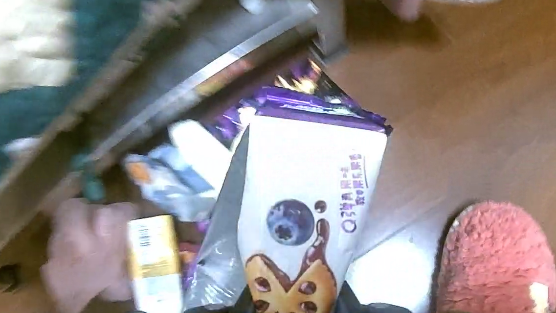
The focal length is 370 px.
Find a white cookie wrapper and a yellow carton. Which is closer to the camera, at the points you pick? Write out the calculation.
White cookie wrapper: at (306, 225), depth ≈ 11.9 cm
Yellow carton: at (155, 258), depth ≈ 35.1 cm
Depths: 11.9 < 35.1
Closer: white cookie wrapper
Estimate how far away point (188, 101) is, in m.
0.328
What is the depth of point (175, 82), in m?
0.312
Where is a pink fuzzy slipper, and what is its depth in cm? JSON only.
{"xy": [496, 269], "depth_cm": 28.6}
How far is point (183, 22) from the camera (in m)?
0.315
